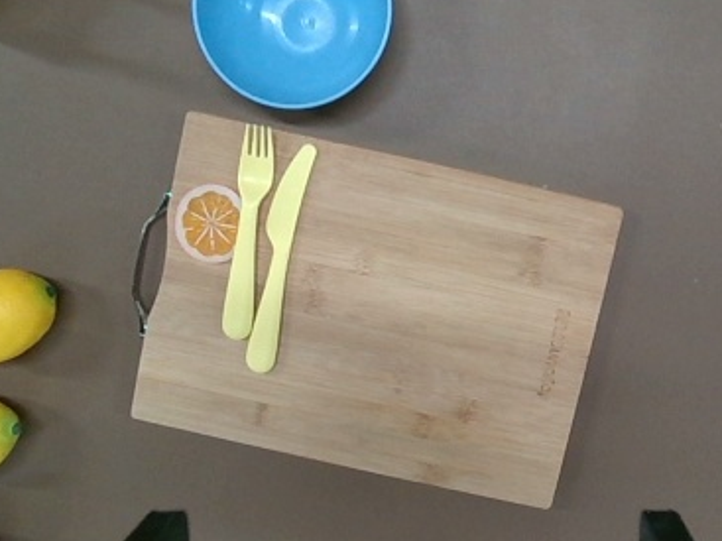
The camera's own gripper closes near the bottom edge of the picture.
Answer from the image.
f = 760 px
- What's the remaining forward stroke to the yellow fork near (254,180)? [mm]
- Still 394 mm.
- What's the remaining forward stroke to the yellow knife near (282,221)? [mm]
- Still 396 mm.
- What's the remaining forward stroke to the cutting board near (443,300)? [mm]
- Still 401 mm.
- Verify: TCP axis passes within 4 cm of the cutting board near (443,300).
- yep
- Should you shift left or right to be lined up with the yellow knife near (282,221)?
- My answer: left.
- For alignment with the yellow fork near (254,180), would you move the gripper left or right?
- Left, that's it.
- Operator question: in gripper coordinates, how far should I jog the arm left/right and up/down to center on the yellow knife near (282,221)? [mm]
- It's 123 mm to the left and 40 mm up in the gripper's frame.
